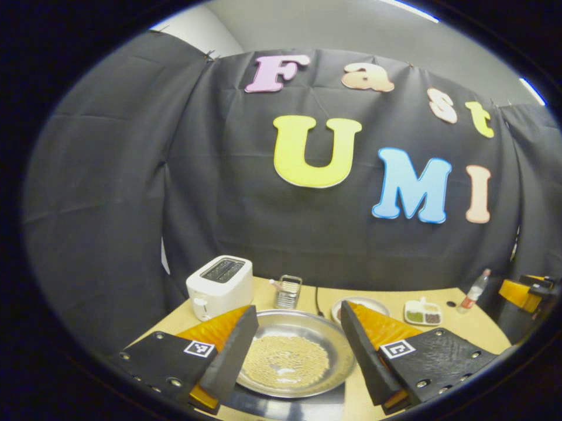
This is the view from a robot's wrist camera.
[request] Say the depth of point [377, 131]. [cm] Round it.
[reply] approx. 37 cm
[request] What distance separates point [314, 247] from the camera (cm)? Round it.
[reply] approx. 45 cm
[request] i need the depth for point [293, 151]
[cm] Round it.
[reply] approx. 42 cm
